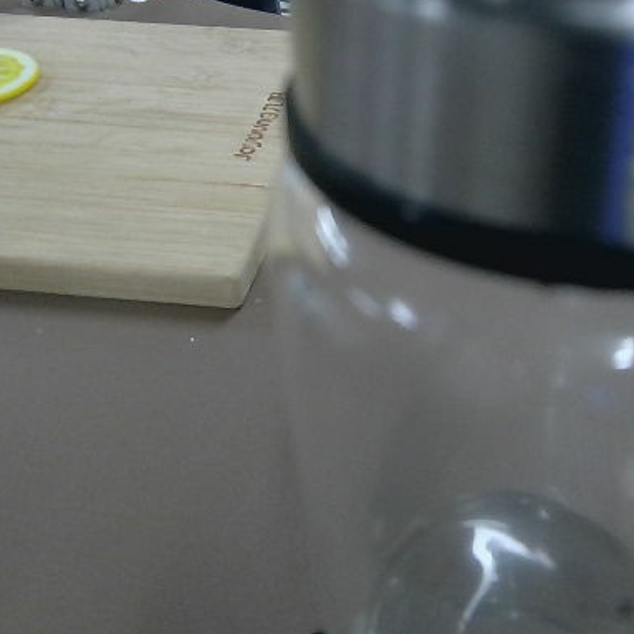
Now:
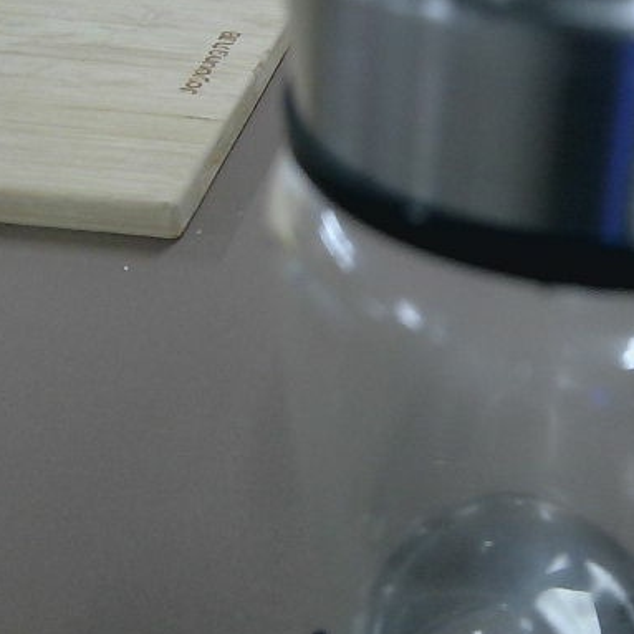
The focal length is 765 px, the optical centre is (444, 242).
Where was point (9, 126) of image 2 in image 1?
[77, 199]
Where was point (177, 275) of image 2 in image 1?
[241, 346]
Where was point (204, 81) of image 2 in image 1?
[257, 147]
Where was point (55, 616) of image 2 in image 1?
out of view
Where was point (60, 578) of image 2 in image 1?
out of view
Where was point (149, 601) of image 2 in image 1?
out of view
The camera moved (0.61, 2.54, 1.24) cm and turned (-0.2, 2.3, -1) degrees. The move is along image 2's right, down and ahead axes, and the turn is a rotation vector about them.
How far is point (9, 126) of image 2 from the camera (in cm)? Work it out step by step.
In image 1: (77, 199)
Lens distortion: small
Without the rotation = (77, 199) rotated by (0.2, -2.3, 1) degrees = (39, 189)
Disparity in y = 189 - 126 = 63 px
Pixels from centre = 189 - 242 = -53 px
Depth = (focal length × move down - pixels from centre × move ahead) / disparity = (765 × 2.54 - (-53) × 1.24) / 63 = (1943.1 - (-65.72)) / 63 = 2008.82 / 63 = 31.9 cm
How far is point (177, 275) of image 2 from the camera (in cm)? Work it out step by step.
In image 1: (241, 346)
Lens distortion: small
Without the rotation = (241, 346) rotated by (0.2, -2.3, 1) degrees = (206, 341)
Disparity in y = 341 - 275 = 66 px
Pixels from centre = 341 - 242 = 99 px
Depth = (focal length × move down - pixels from centre × move ahead) / disparity = (765 × 2.54 - 99 × 1.24) / 66 = (1943.1 - 122.76) / 66 = 1820.34 / 66 = 27.6 cm
